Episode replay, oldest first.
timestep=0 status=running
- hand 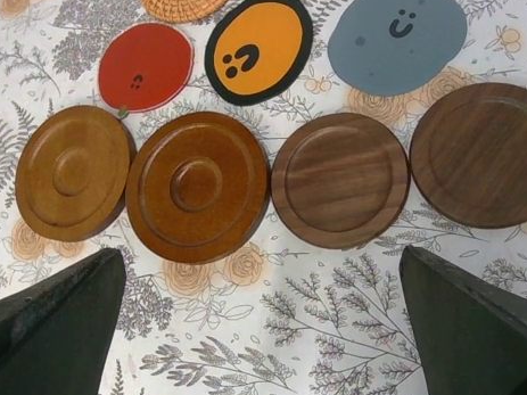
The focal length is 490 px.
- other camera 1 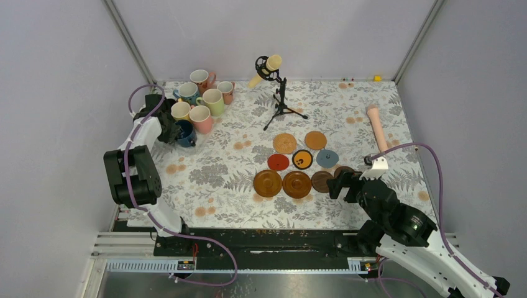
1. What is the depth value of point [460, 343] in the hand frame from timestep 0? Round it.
Looking through the camera, point [460, 343] in the hand frame from timestep 0 is about 11 cm away.
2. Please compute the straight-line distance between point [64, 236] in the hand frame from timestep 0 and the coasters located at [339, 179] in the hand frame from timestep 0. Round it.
The segment joining point [64, 236] in the hand frame from timestep 0 and the coasters located at [339, 179] in the hand frame from timestep 0 has a length of 21 cm.
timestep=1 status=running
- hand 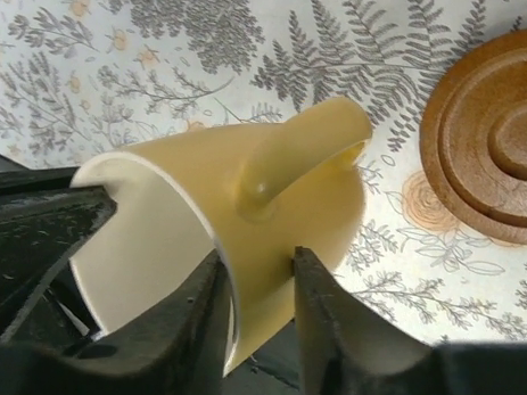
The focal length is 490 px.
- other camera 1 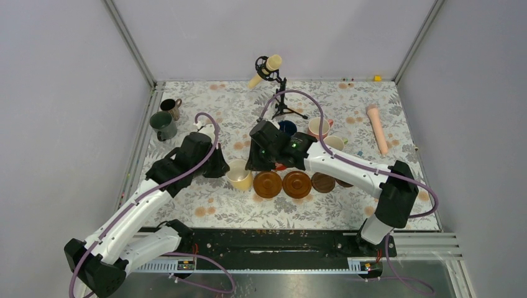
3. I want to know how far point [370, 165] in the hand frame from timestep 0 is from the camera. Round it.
From the lens, point [370, 165] in the hand frame from timestep 0 is about 31 cm away.
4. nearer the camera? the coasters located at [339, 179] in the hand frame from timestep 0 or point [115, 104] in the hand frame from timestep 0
For the coasters located at [339, 179] in the hand frame from timestep 0 versus point [115, 104] in the hand frame from timestep 0, closer to the camera is the coasters located at [339, 179] in the hand frame from timestep 0.
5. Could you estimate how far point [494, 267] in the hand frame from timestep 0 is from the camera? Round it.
The range from the camera to point [494, 267] in the hand frame from timestep 0 is 28 cm.
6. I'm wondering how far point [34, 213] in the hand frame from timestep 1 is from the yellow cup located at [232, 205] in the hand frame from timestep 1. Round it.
The distance separating the yellow cup located at [232, 205] in the hand frame from timestep 1 and point [34, 213] in the hand frame from timestep 1 is roughly 7 cm.
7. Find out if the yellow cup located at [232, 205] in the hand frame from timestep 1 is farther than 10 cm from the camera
Yes.
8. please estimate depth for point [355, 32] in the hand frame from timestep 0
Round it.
The distance from the camera to point [355, 32] in the hand frame from timestep 0 is 34 cm.
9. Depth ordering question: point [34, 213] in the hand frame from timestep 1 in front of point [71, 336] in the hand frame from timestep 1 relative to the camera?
Yes.
